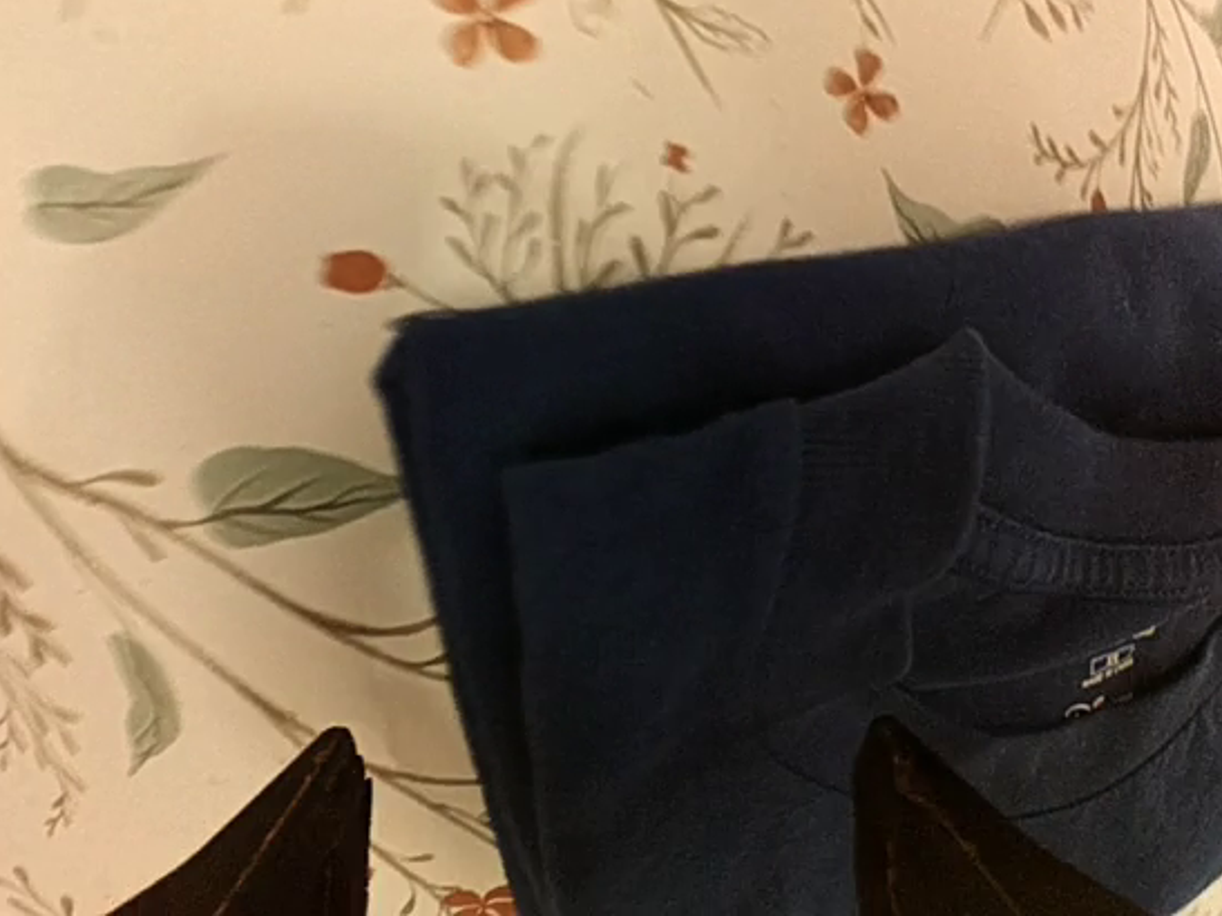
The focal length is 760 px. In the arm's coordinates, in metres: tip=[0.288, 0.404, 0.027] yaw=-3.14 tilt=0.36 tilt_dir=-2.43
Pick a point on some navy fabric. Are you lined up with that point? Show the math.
Navy fabric: pixel (990, 568)
Going straight down, the gripper lands at: (610, 765)
Gap right in the image ~ 0.054 m
Gap up in the image ~ 0.023 m
Image right, in the arm's axes = (cos(yaw), sin(yaw)) = (cos(-3.14), sin(-3.14)) = (-1.000, -0.002)
Image up, in the arm's axes = (-sin(yaw), cos(yaw)) = (0.002, -1.000)
Move = gap right * image right + gap up * image up = 0.054 * (-1.000, -0.002) + 0.023 * (0.002, -1.000) = (-0.054, -0.023) m
New position = tip + move = (0.288, 0.404) + (-0.054, -0.023) = (0.234, 0.381) m
Length of the move = sqrt((-0.054)**2 + (-0.023)**2) = 0.059 m
Lined up (within 0.02 m)? 0.059 >= 0.02, so no
